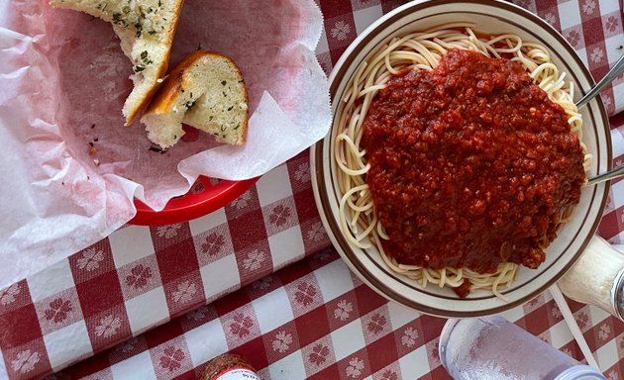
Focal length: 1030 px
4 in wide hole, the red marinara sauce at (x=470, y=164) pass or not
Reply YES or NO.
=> NO
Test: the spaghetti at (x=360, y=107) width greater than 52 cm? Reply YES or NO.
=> NO
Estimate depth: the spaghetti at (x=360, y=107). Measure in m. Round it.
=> about 0.87 m
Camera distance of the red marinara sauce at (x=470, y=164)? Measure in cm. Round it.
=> about 84 cm
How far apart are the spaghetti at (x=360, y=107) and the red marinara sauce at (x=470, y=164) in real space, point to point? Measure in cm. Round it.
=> about 11 cm
